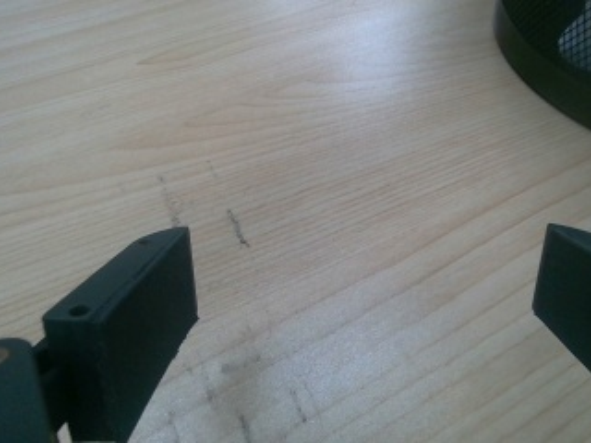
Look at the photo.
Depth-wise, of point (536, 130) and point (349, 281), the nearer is point (349, 281).
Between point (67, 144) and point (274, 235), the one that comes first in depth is point (274, 235).
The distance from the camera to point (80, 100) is 19.7 cm.
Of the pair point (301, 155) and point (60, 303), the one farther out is point (301, 155).
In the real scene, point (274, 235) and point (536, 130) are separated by 12.7 cm, point to point.
